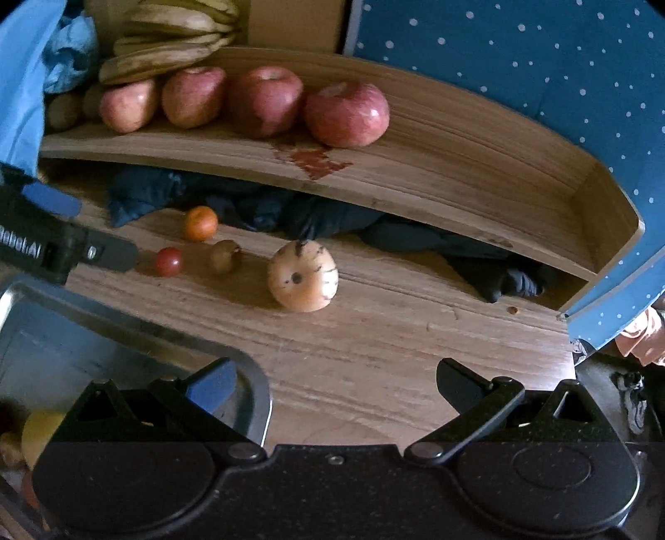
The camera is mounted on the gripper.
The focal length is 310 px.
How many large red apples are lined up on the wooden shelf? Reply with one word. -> Four
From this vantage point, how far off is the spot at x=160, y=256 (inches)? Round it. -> 8 inches
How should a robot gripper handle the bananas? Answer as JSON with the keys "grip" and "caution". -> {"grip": "gentle hold with light force", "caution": "avoid squeezing, as they bruise easily"}
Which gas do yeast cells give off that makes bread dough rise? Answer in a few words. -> Carbon dioxide
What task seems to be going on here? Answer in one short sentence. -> A robot seems to be picking up or sorting fruit and other food-like items on a wooden surface.
